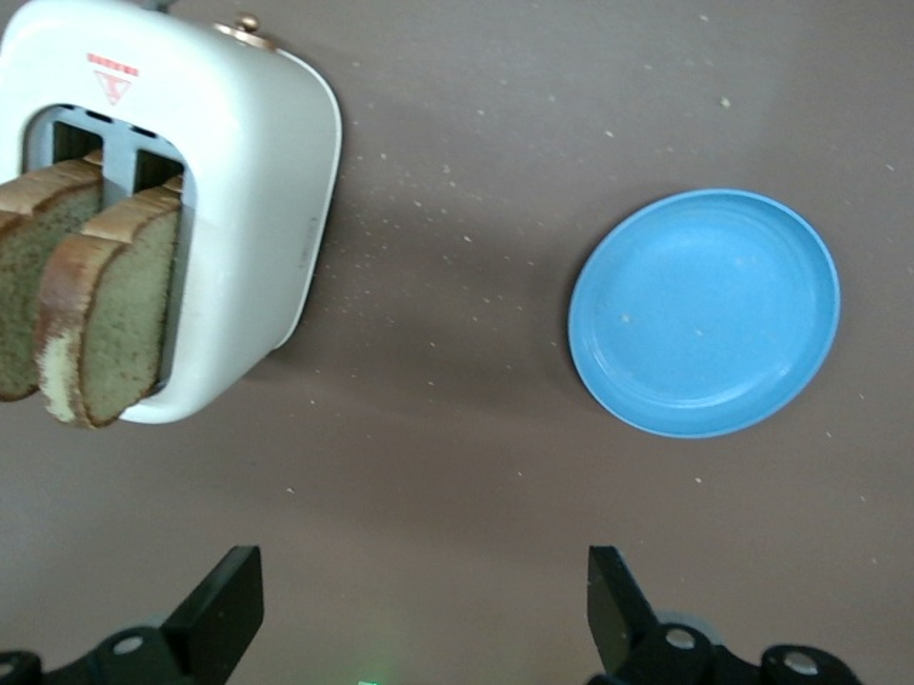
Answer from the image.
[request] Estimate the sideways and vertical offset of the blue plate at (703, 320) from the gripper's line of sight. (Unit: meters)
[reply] The offset is 0.200 metres right and 0.060 metres up.
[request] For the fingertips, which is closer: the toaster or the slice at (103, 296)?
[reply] closer: the slice
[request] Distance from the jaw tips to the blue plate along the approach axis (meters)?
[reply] Approx. 0.276 metres.
